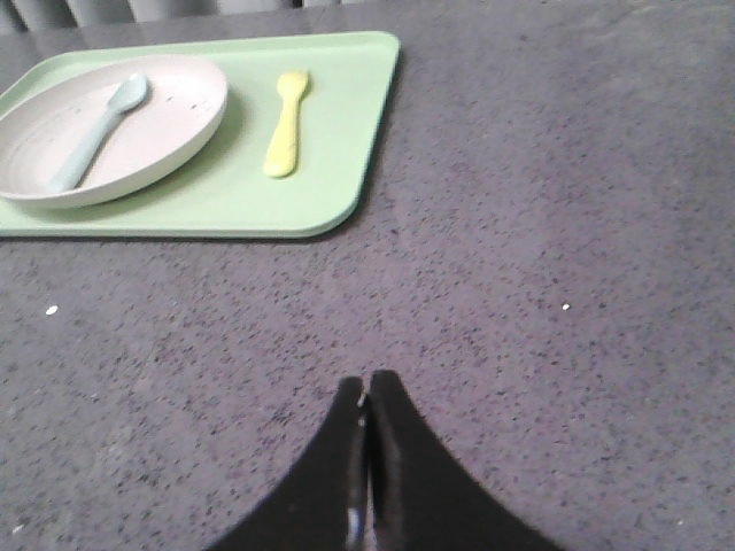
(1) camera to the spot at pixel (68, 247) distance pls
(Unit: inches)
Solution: I'd say 15.1 in.
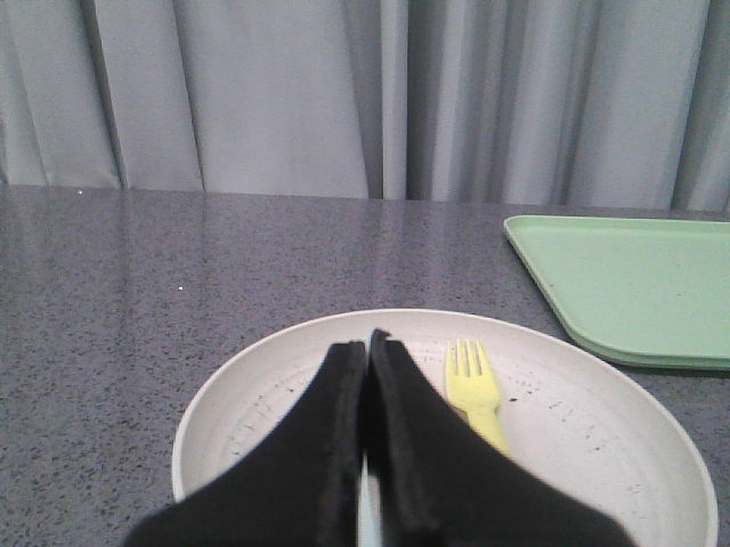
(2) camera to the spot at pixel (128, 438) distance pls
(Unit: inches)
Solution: I'd say 10.0 in.
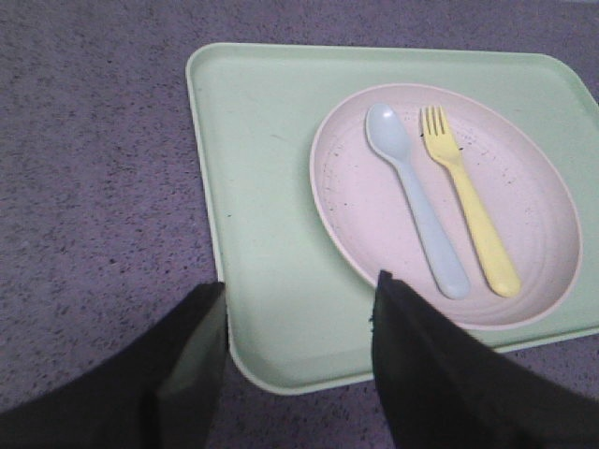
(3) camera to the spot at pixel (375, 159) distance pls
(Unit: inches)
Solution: I'd say 13.8 in.
